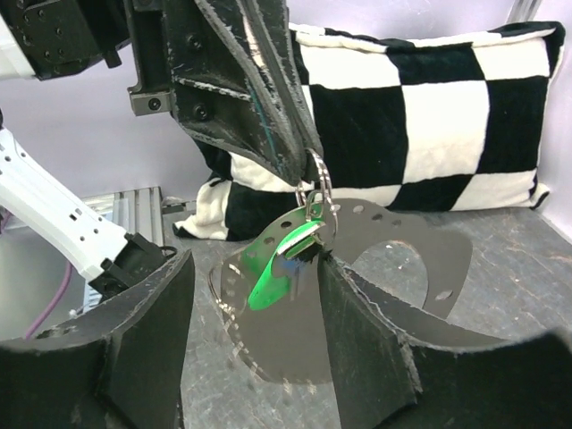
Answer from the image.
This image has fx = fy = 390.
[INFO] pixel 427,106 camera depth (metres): 0.606
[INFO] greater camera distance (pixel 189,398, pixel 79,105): pixel 79,105
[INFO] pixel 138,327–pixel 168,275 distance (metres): 0.033
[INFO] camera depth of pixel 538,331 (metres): 0.579
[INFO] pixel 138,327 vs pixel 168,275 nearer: pixel 138,327
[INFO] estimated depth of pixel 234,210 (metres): 0.639
